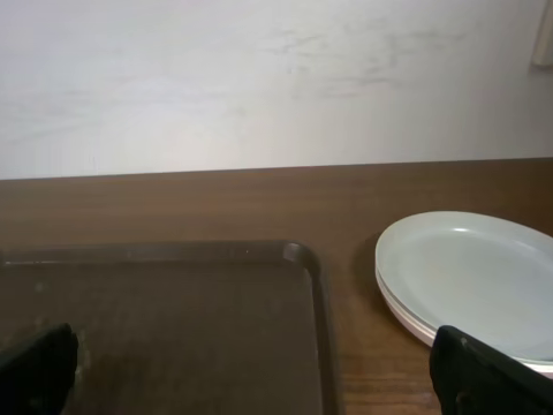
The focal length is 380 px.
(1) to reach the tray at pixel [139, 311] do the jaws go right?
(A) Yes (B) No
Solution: B
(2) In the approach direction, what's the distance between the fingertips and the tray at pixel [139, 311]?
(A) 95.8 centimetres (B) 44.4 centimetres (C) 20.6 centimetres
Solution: C
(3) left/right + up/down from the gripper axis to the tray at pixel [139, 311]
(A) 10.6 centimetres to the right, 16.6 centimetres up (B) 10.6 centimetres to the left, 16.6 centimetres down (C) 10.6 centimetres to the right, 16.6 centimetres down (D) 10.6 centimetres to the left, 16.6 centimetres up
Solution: B
